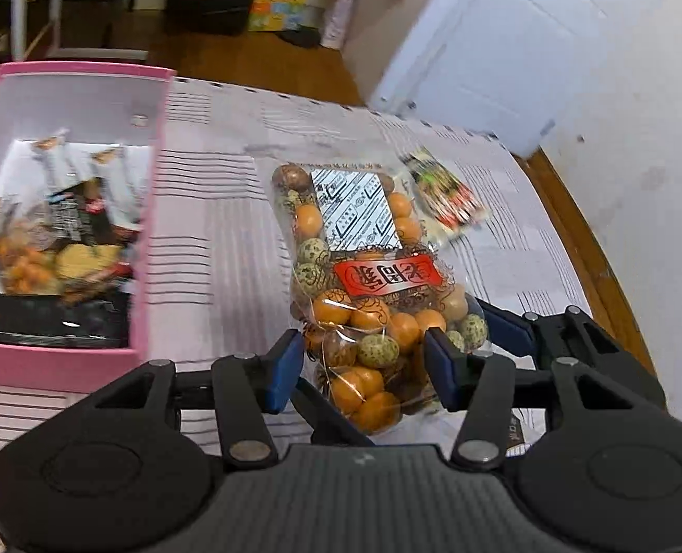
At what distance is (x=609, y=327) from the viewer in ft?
4.751

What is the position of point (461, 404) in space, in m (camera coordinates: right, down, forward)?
(0.033, 0.036, 0.101)

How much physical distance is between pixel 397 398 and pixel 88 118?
41.6cm

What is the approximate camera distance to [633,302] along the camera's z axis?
4.512 ft

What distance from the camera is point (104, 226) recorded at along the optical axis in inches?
10.65

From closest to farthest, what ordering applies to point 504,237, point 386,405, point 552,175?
point 386,405, point 504,237, point 552,175

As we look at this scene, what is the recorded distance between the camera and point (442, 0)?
107.1 centimetres

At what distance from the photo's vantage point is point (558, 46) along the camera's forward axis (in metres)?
1.261

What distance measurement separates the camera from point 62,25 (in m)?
0.892

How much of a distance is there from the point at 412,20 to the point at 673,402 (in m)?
1.887

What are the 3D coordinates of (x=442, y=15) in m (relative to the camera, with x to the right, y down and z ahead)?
(0.354, -0.923, 1.126)

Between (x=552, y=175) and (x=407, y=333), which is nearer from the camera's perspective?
(x=407, y=333)

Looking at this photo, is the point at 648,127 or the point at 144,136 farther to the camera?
the point at 648,127

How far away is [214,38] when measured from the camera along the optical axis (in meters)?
1.333

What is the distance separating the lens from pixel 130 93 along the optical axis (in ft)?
1.082

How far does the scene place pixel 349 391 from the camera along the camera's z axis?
0.144 metres

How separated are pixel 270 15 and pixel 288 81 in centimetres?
41.3

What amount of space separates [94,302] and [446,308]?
0.239m

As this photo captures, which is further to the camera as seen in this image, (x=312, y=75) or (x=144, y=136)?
(x=312, y=75)

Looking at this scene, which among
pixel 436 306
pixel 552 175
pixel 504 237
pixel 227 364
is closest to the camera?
pixel 227 364

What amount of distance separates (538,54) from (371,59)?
0.725 meters

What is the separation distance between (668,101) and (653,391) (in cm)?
180.1

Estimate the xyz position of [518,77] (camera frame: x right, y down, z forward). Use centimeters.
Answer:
(76.3, -85.5, 140.6)
